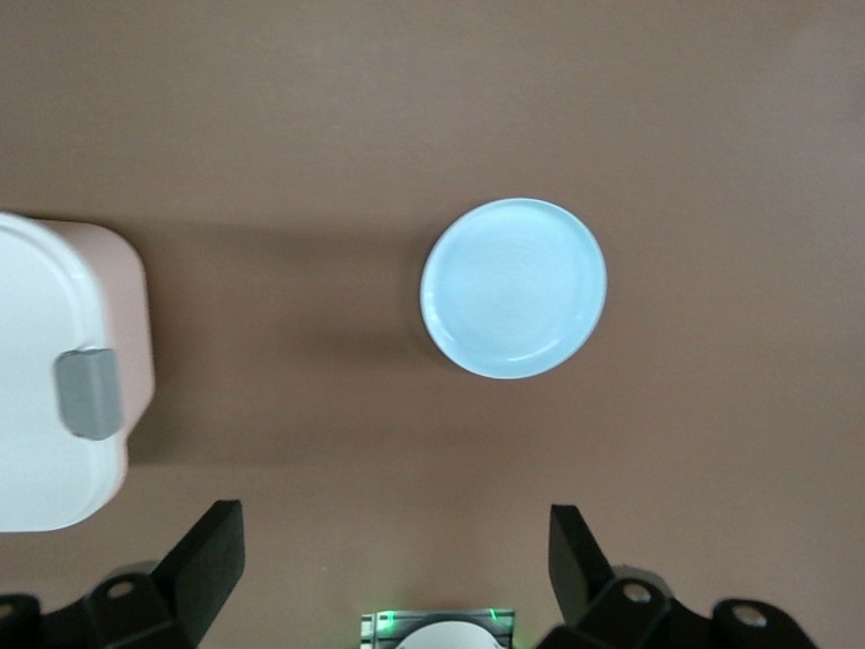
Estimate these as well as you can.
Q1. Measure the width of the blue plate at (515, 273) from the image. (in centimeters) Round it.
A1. 19

